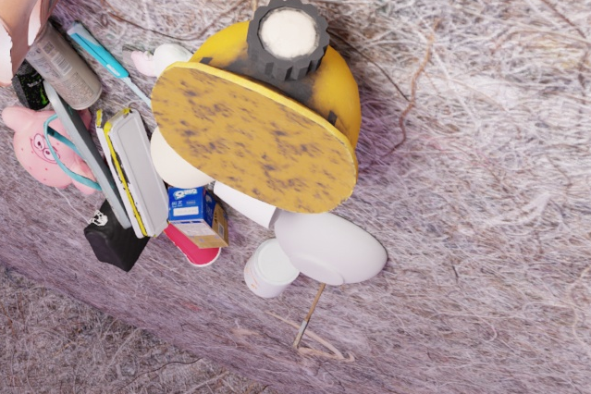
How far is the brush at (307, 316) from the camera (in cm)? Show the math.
Edges: (323, 282), (294, 349)
Physical span parallel to the image plane ≈ 12.1 cm
Span in pixels = √((323 − 294)² + (349 − 282)²) = 73 px
Focal length ≈ 850 px
Depth = focal length × physical span / span in pixels = 850 × 12.1 / 73 = 140.9 cm
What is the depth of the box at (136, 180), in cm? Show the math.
Edges: (115, 113), (156, 236)
Physical span parallel to the image plane ≈ 18.8 cm
Span in pixels = √((156 − 115)² + (236 − 113)²) = 130 px
Depth = focal length × physical span / span in pixels = 850 × 18.8 / 130 = 122.9 cm
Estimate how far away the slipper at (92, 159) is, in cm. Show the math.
Edges: (46, 81), (130, 227)
Physical span parallel to the image plane ≈ 24.3 cm
Span in pixels = √((130 − 46)² + (227 − 81)²) = 168 px
Depth = focal length × physical span / span in pixels = 850 × 24.3 / 168 = 122.9 cm
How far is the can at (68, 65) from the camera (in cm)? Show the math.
Edges: (37, 38), (96, 101)
Physical span parallel to the image plane ≈ 11.1 cm
Span in pixels = √((96 − 37)² + (101 − 38)²) = 86 px
Depth = focal length × physical span / span in pixels = 850 × 11.1 / 86 = 109.7 cm
